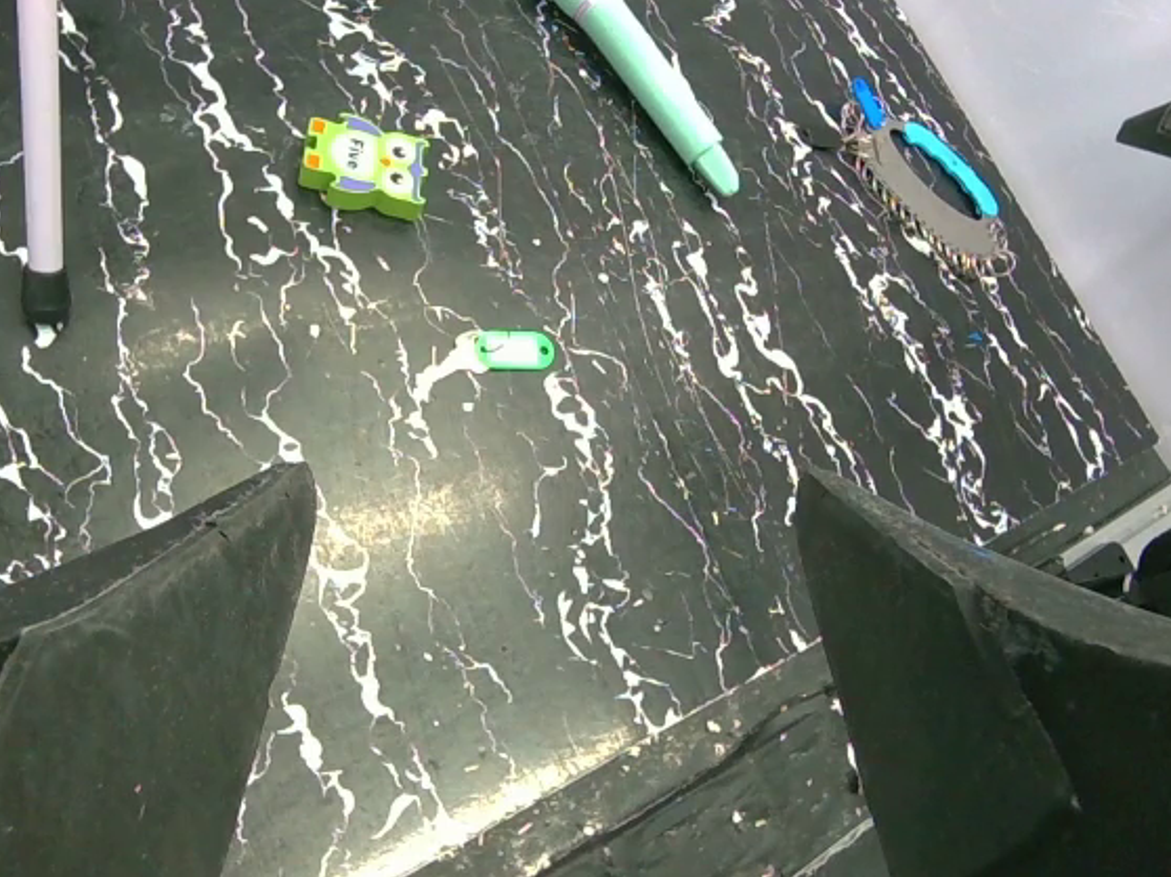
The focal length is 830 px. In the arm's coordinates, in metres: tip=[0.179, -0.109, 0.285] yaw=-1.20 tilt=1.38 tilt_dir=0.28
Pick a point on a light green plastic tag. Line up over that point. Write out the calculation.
Light green plastic tag: pixel (502, 351)
Where the gripper would land: (299, 678)
Error right in the image ≈ 0.085 m
Error up in the image ≈ 0.183 m
Image right, in the arm's axes = (cos(yaw), sin(yaw)) = (cos(-1.20), sin(-1.20)) = (0.362, -0.932)
Image up, in the arm's axes = (-sin(yaw), cos(yaw)) = (0.932, 0.362)
Move = error right * image right + error up * image up = 0.085 * (0.362, -0.932) + 0.183 * (0.932, 0.362) = (0.201, -0.013) m
Target = tip + move = (0.179, -0.109) + (0.201, -0.013) = (0.380, -0.122) m
Length of the move = sqrt(0.201^2 + (-0.013)^2) = 0.201 m
Lined up already (within 0.02 m)? 0.201 >= 0.02, so no
